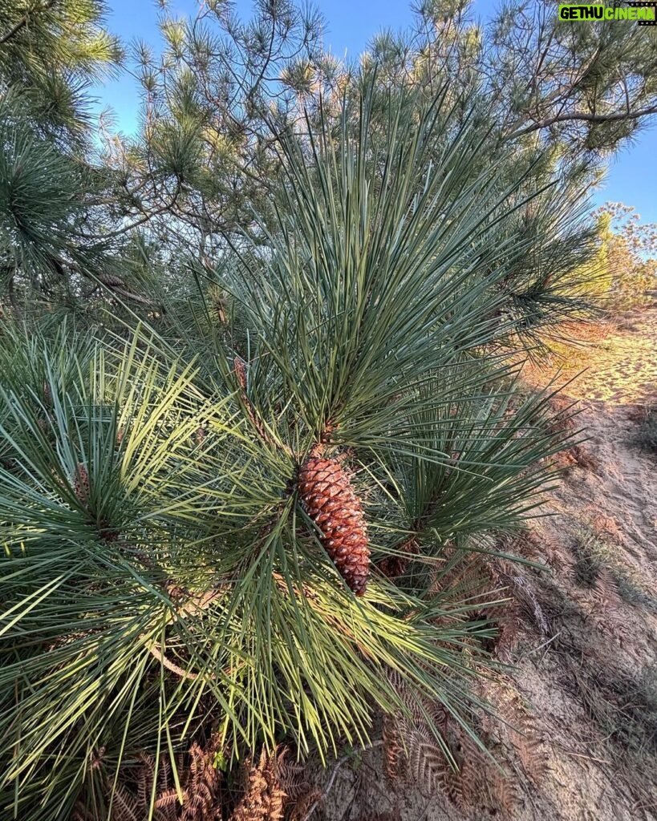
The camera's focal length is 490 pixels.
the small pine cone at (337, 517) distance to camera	43 cm.
